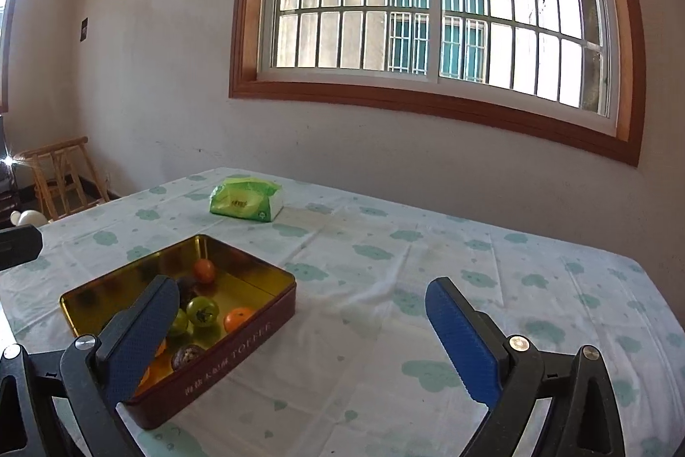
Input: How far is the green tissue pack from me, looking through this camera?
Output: 584 millimeters
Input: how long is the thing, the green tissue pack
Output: 148 millimeters
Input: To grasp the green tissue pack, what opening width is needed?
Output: 84 millimeters
